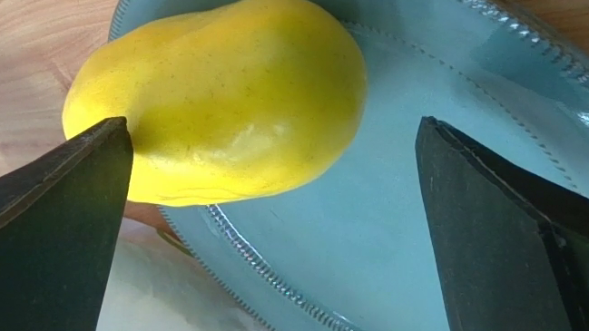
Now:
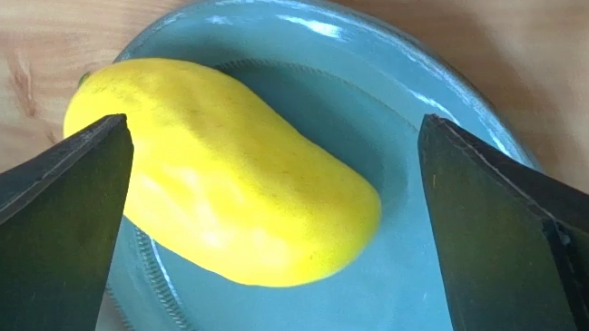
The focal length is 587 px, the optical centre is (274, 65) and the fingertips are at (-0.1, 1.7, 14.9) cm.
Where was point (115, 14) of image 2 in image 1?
[105, 1]
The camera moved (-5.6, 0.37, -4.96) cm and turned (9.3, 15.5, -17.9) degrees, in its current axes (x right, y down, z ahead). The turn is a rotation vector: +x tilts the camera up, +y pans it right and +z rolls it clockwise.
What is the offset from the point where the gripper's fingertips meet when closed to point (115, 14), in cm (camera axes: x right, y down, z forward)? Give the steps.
In image 1: (105, 1)
Lens distortion: small
Without the rotation = (105, 1) rotated by (-9.3, -15.5, 17.9) degrees = (-63, 13)
Disparity in x = -63 - 115 = -178 px
Pixels from centre = -63 - 274 = -337 px
Depth = (focal length * move right - pixels from centre * move ahead) / disparity = (587 * (-5.6) - (-337) * (-4.96)) / (-178) = (-3287.2 - 1671.52) / (-178) = -4958.72 / (-178) = 27.9 cm
Right of the camera = (x - centre x) * depth / focal length = (115 - 274) * 27.9 / 587 = -7.6 cm
Down from the camera = (y - centre y) * depth / focal length = (14 - 65) * 27.9 / 587 = -2.4 cm
Offset = (right, down, depth) - fingertips = (-7.6, -2.4, 27.9) - (-0.1, 1.7, 14.9) = (-7.5, -4.1, 13.0) cm
Between the fingers? no
